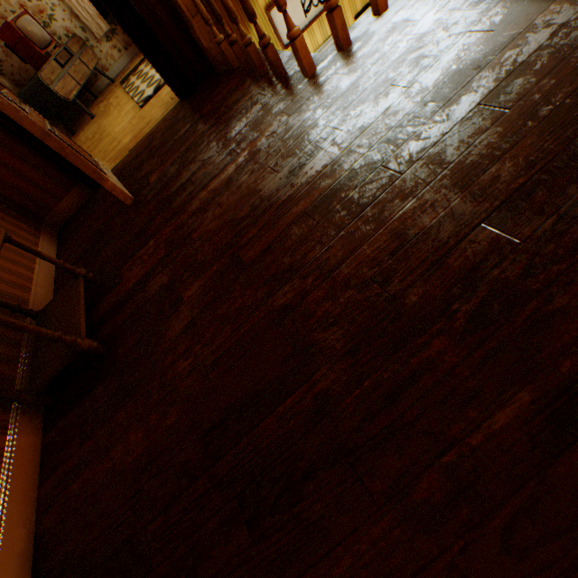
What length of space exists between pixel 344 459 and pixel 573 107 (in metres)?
1.44

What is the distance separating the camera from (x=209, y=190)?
2059mm

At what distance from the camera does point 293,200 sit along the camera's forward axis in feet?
5.08

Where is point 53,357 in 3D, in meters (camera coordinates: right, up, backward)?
(-1.38, -0.40, -1.70)

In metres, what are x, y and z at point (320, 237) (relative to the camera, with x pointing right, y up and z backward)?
(0.14, 0.24, -1.33)

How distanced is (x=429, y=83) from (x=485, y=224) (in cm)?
93

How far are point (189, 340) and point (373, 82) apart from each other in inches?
70.0

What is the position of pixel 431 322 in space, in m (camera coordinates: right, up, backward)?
(0.46, -0.11, -0.92)

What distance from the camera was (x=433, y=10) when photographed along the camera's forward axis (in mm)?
1723

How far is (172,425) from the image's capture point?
1247 mm

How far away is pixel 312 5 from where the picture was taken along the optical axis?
338 cm

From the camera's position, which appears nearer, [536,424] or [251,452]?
[536,424]

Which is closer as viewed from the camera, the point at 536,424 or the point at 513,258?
the point at 536,424

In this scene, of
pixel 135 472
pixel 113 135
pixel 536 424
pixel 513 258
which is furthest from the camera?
pixel 113 135

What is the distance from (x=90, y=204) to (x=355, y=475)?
3.79 metres

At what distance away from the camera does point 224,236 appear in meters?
1.71

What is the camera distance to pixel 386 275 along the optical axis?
108cm

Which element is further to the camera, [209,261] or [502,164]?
[209,261]

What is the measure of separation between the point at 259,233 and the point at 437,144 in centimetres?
92

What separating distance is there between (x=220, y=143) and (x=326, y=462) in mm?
2338

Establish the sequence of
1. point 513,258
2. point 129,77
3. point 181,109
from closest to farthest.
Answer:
point 513,258
point 181,109
point 129,77

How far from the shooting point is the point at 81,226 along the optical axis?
3.10 metres

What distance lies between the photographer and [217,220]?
5.99 feet
